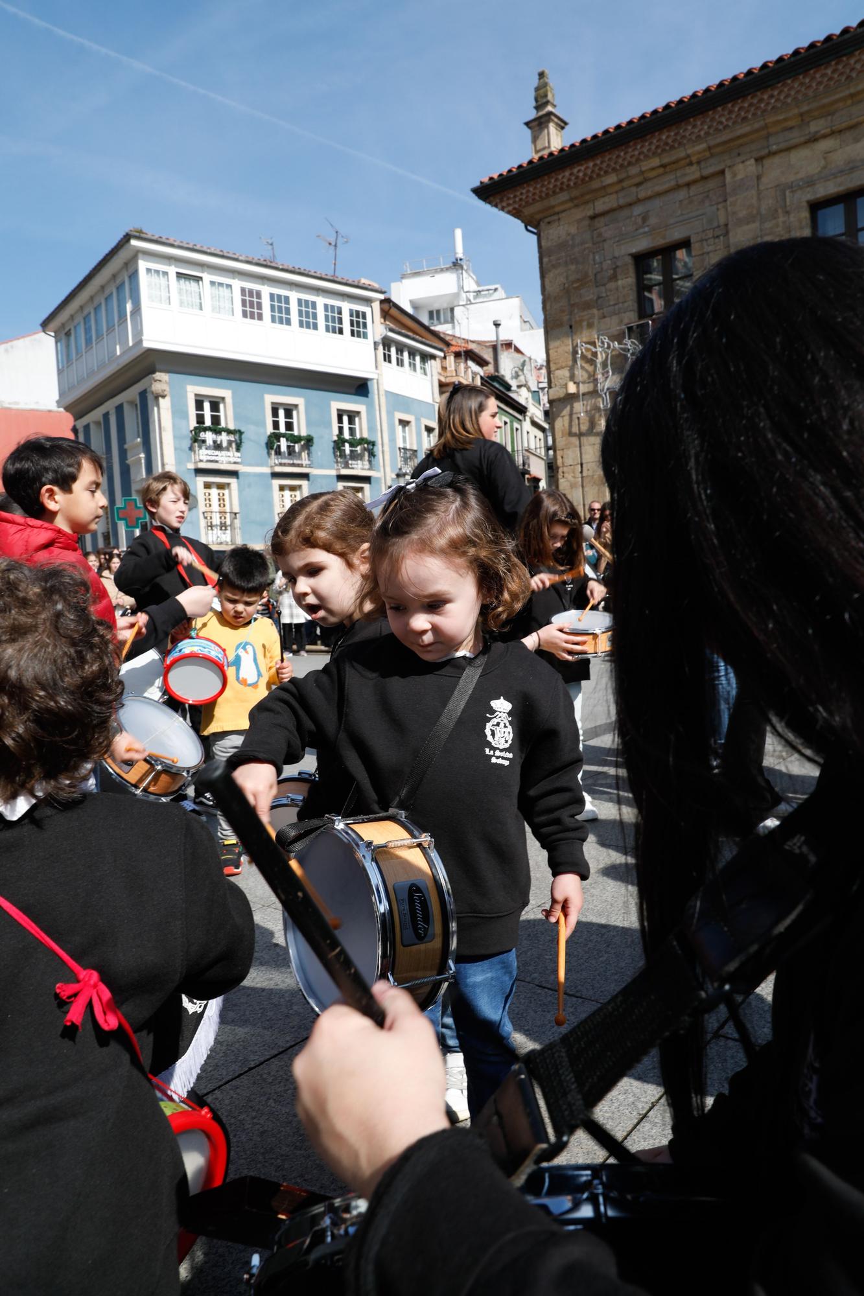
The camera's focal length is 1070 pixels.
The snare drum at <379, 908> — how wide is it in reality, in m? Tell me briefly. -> 0.26 m or so.
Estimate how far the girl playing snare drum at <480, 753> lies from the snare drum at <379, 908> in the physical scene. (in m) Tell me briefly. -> Estimated: 0.35 m.
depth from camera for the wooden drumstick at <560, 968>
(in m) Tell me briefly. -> 1.70 m, roughly.
